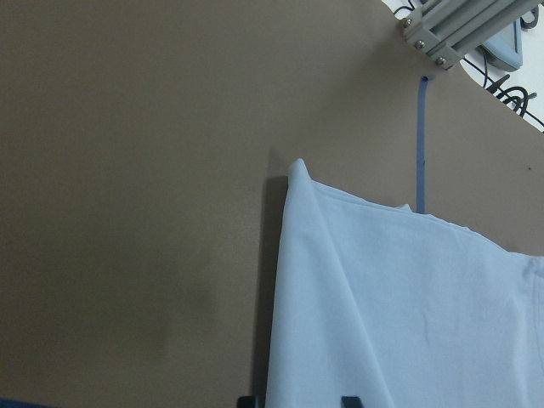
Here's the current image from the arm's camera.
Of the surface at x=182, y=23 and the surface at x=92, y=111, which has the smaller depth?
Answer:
the surface at x=92, y=111
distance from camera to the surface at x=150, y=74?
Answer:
approximately 24.2 centimetres
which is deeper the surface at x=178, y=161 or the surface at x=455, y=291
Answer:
the surface at x=455, y=291
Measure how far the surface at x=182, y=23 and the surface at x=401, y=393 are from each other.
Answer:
approximately 28.9 centimetres
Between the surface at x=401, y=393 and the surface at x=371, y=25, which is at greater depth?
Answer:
the surface at x=371, y=25
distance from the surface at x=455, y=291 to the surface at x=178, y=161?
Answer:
approximately 24.4 centimetres
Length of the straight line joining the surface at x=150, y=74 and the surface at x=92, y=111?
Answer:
approximately 4.6 centimetres
